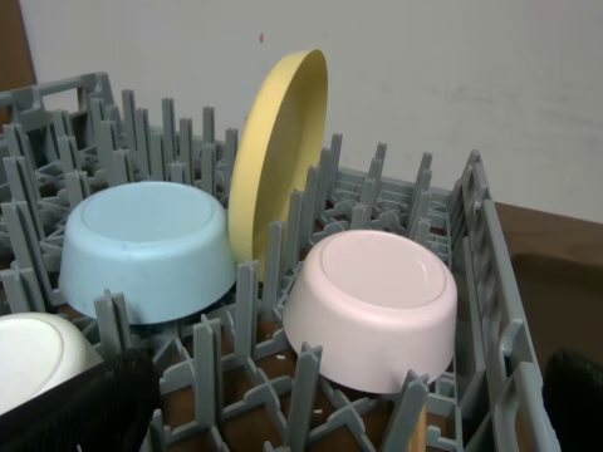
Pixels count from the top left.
How far would my fingertips travel in a straight line to get to the white bowl near column 371, row 305?
[A] 13 centimetres
[B] 6 centimetres
[C] 30 centimetres
[D] 3 centimetres
Answer: [A]
Is the dish rack near column 24, row 173 rightward of where the gripper currently is?
[A] No
[B] Yes
Answer: [A]
Which way is the yellow plate near column 256, row 200 from the fingertips, left or right, and how far?
[A] 6 centimetres left
[B] 6 centimetres right
Answer: [A]
